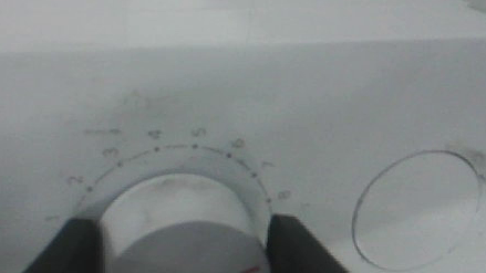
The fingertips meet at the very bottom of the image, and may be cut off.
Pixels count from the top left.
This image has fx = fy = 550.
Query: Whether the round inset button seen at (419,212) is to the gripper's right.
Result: Yes.
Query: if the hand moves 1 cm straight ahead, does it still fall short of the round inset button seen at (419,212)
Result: Yes.
